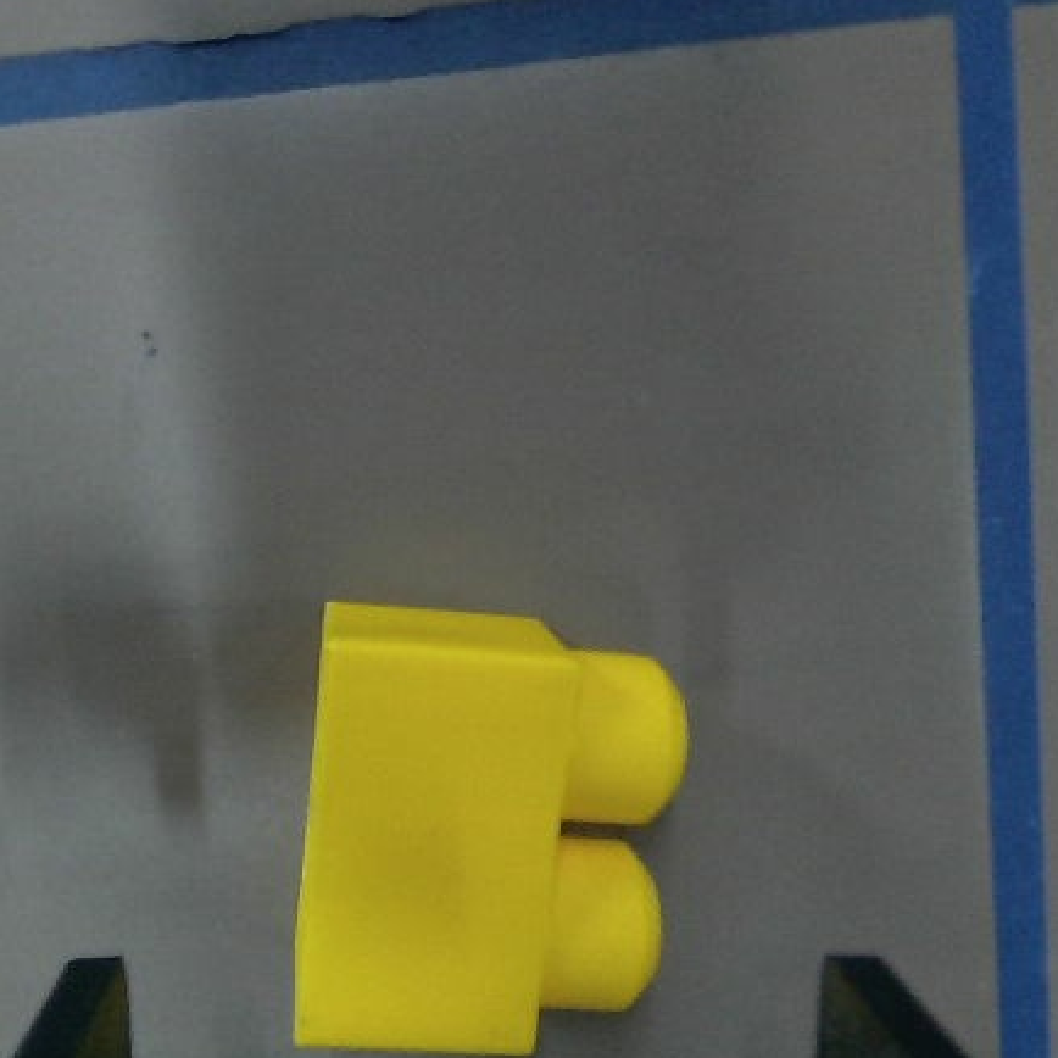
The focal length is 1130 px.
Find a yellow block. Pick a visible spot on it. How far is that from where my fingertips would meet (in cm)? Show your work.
Where the fingertips would meet: pixel (481, 973), depth: about 16.0 cm
Yellow block: pixel (454, 917), depth: about 17.1 cm
Forward = object depth - fingertip depth = 17.1 - 16.0 = 1.1 cm
Right of the fingertips: about -0.3 cm
Down from the fingertips: about -0.4 cm
Distance = sqrt(forward^2 + right^2 + down^2) = sqrt(1.1^2 + (-0.3)^2 + (-0.4)^2) = 1.2 cm
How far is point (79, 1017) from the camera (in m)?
0.127
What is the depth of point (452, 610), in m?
0.194
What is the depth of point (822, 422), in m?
0.192
